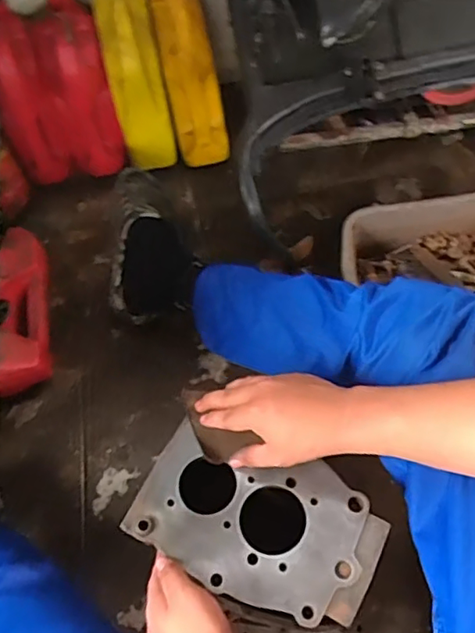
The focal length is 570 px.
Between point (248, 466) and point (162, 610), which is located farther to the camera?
point (248, 466)

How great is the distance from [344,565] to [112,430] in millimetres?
452

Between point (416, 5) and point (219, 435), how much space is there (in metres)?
0.626

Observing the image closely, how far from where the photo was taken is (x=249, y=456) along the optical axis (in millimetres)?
565

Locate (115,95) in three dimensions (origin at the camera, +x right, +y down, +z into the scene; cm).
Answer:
(-20.8, -37.6, 98.3)

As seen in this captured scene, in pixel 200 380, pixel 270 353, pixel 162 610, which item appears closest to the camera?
pixel 162 610

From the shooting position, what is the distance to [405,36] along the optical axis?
77.8 centimetres

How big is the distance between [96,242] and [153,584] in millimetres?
652

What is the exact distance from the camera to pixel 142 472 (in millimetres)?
844

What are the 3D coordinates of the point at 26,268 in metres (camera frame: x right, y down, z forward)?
(-0.347, -0.079, 0.951)

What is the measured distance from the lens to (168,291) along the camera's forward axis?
2.998ft

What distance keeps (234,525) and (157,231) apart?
0.535 m

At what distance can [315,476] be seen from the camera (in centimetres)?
57.8

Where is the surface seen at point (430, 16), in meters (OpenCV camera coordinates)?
(0.268, -0.415, 0.784)

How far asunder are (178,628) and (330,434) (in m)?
0.213

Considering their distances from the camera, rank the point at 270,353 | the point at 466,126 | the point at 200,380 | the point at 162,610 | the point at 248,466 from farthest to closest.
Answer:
the point at 466,126 > the point at 200,380 > the point at 270,353 > the point at 248,466 > the point at 162,610

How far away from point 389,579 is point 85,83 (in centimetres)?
88.7

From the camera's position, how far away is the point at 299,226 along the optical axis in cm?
105.2

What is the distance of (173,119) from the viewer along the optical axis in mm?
1038

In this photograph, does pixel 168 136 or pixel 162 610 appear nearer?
pixel 162 610

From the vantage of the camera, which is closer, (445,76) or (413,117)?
(445,76)

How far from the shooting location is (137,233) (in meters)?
0.942

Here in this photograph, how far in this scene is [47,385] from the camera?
0.919 metres
